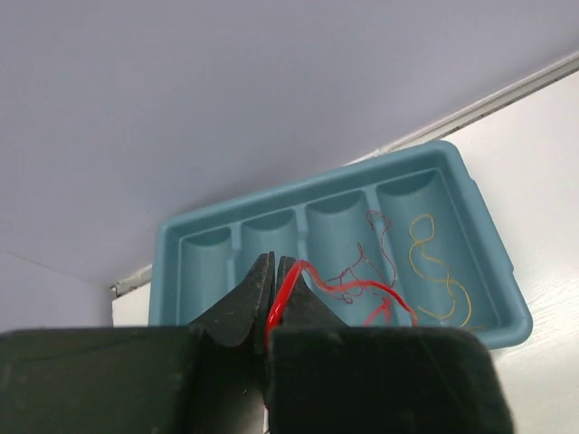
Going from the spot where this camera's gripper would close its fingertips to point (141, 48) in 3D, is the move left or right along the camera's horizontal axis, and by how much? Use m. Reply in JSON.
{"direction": "left", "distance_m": 0.160}

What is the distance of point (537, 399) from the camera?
17.12 inches

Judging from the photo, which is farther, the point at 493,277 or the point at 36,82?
the point at 493,277

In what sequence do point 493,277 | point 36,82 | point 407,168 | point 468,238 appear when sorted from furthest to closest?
point 407,168, point 468,238, point 493,277, point 36,82

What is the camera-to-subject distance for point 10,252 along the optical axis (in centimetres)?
57.1

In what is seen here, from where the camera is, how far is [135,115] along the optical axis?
0.451 metres

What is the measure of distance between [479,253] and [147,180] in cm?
49.2

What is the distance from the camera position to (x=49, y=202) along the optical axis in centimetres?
51.7

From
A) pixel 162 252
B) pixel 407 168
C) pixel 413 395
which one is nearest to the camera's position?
pixel 413 395

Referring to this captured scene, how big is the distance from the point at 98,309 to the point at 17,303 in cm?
16.3

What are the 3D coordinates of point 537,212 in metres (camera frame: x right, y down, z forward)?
(0.370, -0.014, 0.528)

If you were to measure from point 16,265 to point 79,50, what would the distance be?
15.73 inches

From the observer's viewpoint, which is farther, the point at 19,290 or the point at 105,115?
the point at 19,290

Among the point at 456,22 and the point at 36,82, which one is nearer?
the point at 36,82

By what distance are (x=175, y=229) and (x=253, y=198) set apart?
0.158m

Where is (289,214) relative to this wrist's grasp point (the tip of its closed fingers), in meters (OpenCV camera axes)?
(0.002, -0.029, 0.467)

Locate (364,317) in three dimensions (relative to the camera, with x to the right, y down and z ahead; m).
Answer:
(0.109, 0.145, 0.536)

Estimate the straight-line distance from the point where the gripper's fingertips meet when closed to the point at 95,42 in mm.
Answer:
359

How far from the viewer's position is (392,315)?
1.641 ft

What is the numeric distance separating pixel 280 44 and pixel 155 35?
0.481ft

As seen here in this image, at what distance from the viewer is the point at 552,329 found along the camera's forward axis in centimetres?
46.0

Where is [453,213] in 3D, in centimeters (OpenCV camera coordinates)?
(24.3, -1.3, 53.0)

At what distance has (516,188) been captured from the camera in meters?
0.554

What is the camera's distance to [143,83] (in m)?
0.420

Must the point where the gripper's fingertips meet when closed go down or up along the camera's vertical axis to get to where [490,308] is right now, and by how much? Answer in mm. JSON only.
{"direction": "down", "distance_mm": 95}

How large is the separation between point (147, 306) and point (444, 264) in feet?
1.777

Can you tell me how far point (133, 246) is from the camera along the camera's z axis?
2.204 ft
